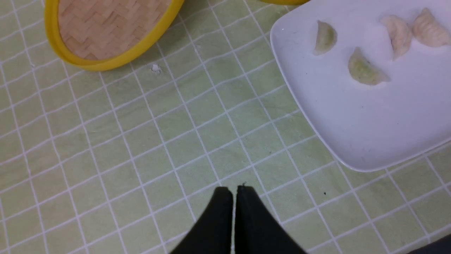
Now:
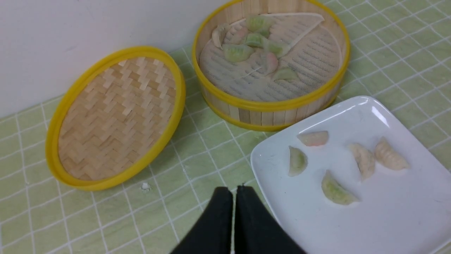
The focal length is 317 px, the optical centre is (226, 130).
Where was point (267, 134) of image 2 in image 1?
[289, 8]
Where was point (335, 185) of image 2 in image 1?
[364, 64]
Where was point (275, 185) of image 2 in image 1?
[295, 65]
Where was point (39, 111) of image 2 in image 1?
out of view
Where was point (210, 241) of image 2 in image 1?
on the gripper
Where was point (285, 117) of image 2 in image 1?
out of view
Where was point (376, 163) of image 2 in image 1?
[413, 39]
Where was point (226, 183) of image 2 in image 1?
[242, 65]
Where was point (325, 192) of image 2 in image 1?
[352, 72]
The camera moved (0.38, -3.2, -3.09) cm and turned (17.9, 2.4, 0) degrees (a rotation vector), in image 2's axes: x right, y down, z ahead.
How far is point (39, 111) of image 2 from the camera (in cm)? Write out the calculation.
Same point in image 1: out of view, so can't triangulate
Depth ≈ 60.0 cm
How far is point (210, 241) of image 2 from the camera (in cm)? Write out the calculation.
Same point in image 1: it moves with the camera, so can't triangulate
Depth ≈ 7.9 cm
